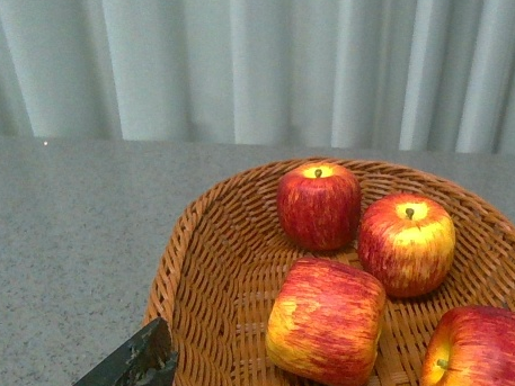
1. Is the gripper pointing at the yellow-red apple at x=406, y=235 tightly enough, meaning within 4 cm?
No.
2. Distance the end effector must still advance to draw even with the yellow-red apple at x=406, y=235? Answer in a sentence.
The approach depth from the fingertips to the yellow-red apple at x=406, y=235 is about 17.9 cm.
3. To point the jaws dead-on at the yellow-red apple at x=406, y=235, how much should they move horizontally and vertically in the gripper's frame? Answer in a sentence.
To center the yellow-red apple at x=406, y=235 on the tool axis, the gripper moves 5.6 cm right and 8.4 cm down.
